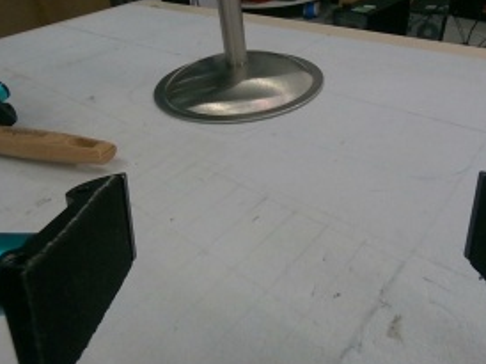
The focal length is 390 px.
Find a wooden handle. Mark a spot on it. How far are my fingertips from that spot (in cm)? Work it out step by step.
Where the fingertips would meet: pixel (289, 197), depth ≈ 11.2 cm
Wooden handle: pixel (31, 144), depth ≈ 25.3 cm
Ahead = object depth − fingertip depth = 25.3 − 11.2 = 14.1 cm
Right of the fingertips ≈ -15.9 cm
Down from the fingertips ≈ -2.7 cm
Straight-line distance = √(ahead² + right² + down²) = √(14.1² + (-15.9)² + (-2.7)²) = 21.4 cm
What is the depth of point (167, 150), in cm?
26.3
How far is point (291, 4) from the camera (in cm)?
284.6
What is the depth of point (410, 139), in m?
0.251
